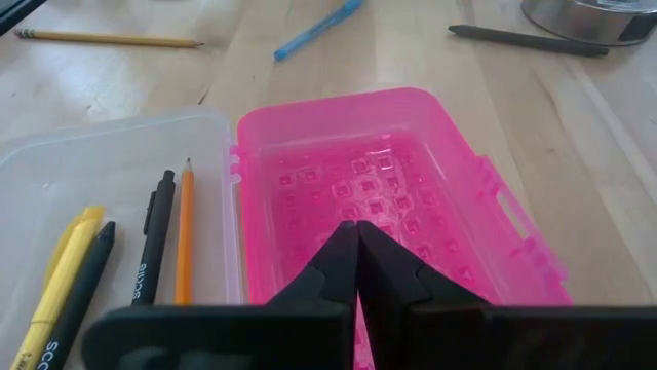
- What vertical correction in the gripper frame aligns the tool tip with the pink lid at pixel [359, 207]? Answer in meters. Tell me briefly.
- Go 0.029 m down.
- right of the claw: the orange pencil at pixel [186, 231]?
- no
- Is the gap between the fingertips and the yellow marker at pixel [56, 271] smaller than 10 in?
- yes
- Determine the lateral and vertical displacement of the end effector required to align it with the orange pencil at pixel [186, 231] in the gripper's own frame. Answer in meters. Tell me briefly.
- Move 0.091 m to the left and 0.035 m down.
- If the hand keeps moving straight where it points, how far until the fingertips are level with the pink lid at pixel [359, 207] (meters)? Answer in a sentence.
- Along the tool axis, the pink lid at pixel [359, 207] sits beyond the tool tip by 0.091 m.
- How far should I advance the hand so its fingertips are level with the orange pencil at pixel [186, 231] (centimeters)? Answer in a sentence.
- Moving straight along its axis, the tool tip reaches the level of the orange pencil at pixel [186, 231] after 7.0 cm.
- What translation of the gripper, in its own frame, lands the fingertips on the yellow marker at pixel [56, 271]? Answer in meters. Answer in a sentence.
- Go 0.146 m to the left, 0.044 m down and 0.043 m forward.
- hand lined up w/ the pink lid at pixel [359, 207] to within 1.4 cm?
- no
